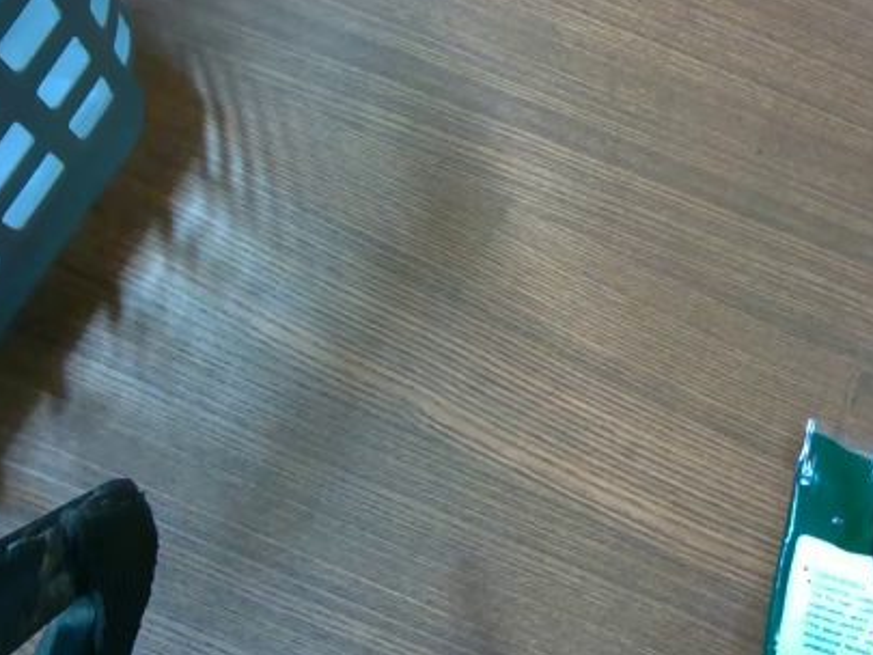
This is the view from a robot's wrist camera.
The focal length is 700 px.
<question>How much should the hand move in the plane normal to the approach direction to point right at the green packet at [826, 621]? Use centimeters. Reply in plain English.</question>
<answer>To center the green packet at [826, 621] on the tool axis, the gripper moves 11 cm to the right and 16 cm down.</answer>
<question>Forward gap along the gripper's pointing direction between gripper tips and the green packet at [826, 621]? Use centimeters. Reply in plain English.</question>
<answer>The forward offset of the green packet at [826, 621] from the gripper's fingertips along the tool axis is 10 cm.</answer>
